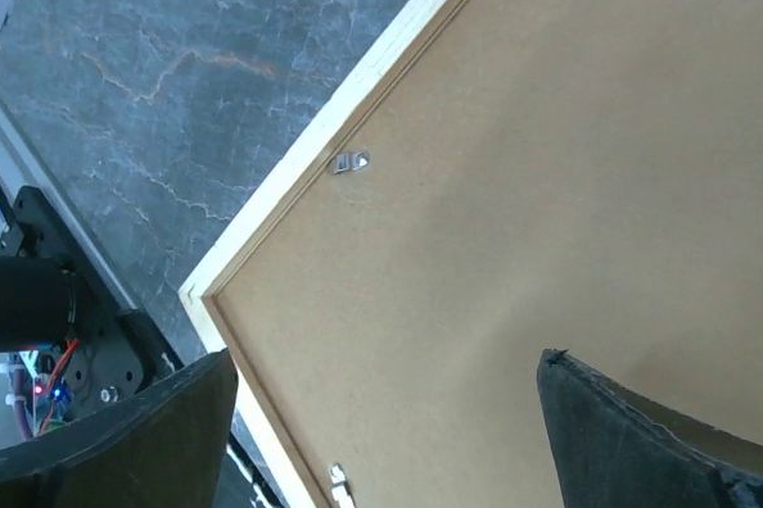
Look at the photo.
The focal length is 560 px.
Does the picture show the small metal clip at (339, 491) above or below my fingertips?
The small metal clip at (339, 491) appears below the fingertips in the picture.

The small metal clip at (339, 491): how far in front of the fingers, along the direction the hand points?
Around 0.011 m forward.

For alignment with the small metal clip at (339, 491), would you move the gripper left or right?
Left, no doubt.

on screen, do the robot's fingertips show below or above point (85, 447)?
The robot's fingertips appear above point (85, 447) in the image.

